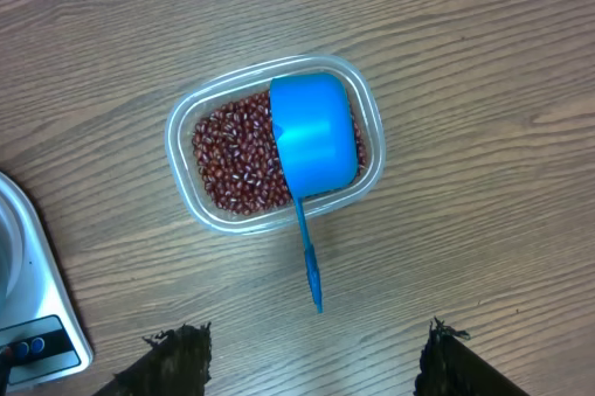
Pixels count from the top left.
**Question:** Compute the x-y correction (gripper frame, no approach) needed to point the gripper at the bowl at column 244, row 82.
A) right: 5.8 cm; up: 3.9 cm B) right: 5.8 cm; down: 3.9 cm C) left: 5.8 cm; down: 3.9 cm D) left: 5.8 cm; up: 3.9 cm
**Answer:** D) left: 5.8 cm; up: 3.9 cm

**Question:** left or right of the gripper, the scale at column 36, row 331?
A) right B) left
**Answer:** B) left

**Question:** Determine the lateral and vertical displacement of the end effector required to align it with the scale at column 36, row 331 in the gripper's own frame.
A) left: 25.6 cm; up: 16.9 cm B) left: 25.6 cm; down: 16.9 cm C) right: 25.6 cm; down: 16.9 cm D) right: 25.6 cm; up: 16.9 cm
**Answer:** B) left: 25.6 cm; down: 16.9 cm

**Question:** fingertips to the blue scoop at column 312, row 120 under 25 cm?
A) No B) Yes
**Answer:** B) Yes

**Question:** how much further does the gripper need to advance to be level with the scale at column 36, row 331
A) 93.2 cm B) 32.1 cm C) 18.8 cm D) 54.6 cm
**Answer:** C) 18.8 cm

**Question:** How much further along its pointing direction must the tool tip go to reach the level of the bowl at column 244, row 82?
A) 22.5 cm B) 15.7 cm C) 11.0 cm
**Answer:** A) 22.5 cm

